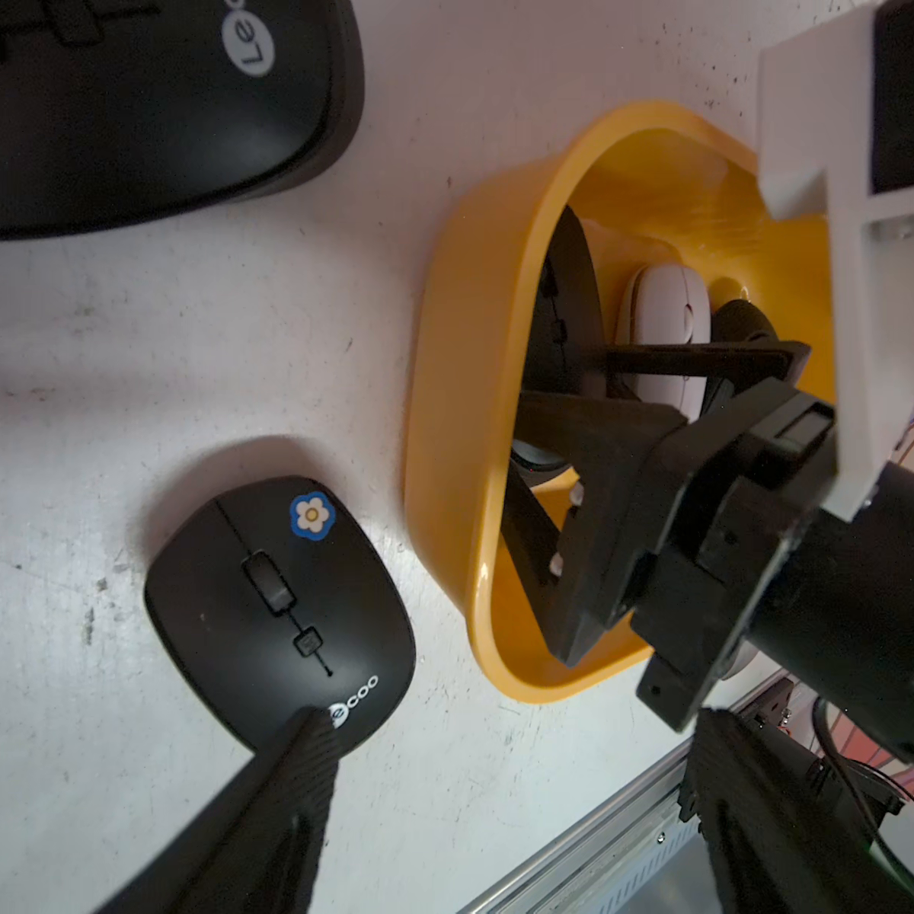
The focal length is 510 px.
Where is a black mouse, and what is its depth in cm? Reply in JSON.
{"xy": [272, 598], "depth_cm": 13.8}
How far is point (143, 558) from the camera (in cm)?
13.8
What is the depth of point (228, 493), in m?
0.136
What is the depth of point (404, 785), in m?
0.228
